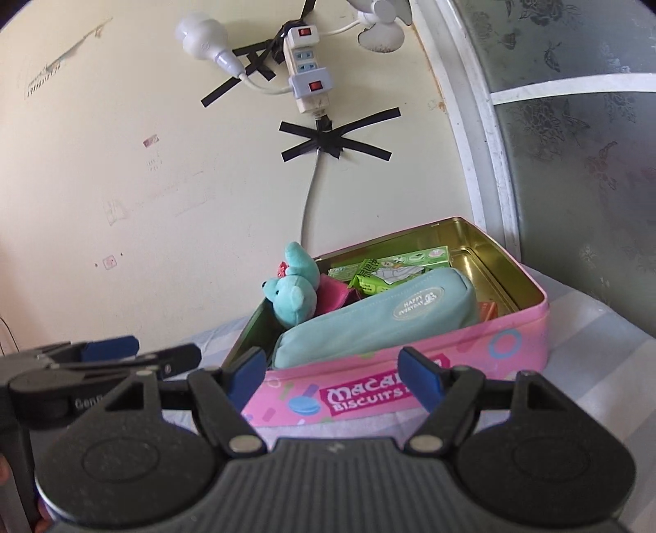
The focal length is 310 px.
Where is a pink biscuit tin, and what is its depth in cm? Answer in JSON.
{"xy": [361, 386], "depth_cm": 23.2}
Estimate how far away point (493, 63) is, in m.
0.37
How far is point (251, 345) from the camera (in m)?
0.33
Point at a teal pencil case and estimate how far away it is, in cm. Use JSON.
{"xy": [433, 304], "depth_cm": 27.0}
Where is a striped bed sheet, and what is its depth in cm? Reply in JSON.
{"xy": [591, 332], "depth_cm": 21.7}
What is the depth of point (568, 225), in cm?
38.8
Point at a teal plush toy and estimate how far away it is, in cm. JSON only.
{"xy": [292, 293], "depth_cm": 36.6}
